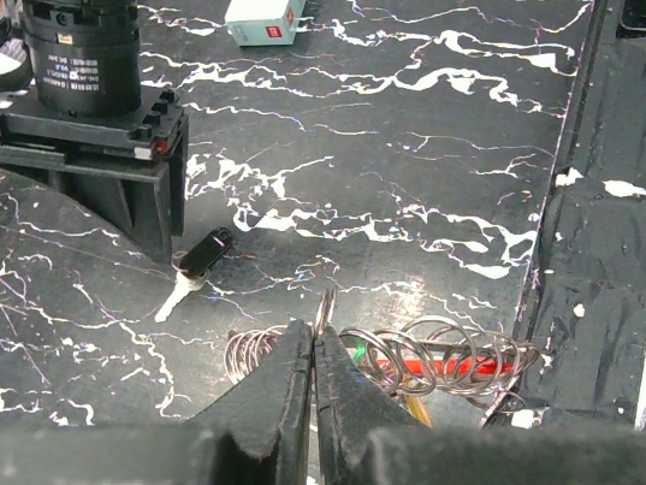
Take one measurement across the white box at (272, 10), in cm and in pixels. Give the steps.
Real size ≈ 6.6 cm
Endpoints: (227, 10), (302, 10)
Apparent size = 302 - 227 = 75 px
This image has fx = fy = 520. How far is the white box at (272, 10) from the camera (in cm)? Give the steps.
Distance from the camera = focal length × real size / apparent size = 520 × 6.6 / 75 = 45.8 cm
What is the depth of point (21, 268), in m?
0.44
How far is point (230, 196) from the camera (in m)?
0.41
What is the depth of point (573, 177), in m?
0.35
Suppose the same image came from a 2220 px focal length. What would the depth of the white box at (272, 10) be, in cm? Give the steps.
Distance from the camera = focal length × real size / apparent size = 2220 × 6.6 / 75 = 195.4 cm
